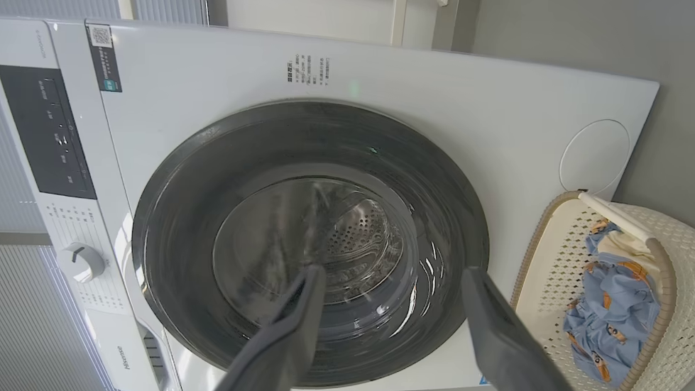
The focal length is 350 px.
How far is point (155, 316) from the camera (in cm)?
51.1
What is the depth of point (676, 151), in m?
0.428
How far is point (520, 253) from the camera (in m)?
0.535
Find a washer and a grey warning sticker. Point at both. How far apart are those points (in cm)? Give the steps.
Washer: at (243, 155), depth ≈ 36.9 cm
Grey warning sticker: at (97, 30), depth ≈ 33.7 cm
Offset across the image ≈ 18.1 cm
Depth offset = 36.9 - 33.7 = 3.2 cm
Straight-line distance = sqrt(offset across the image^2 + depth offset^2) = sqrt(18.1^2 + 3.2^2) = 18.4 cm
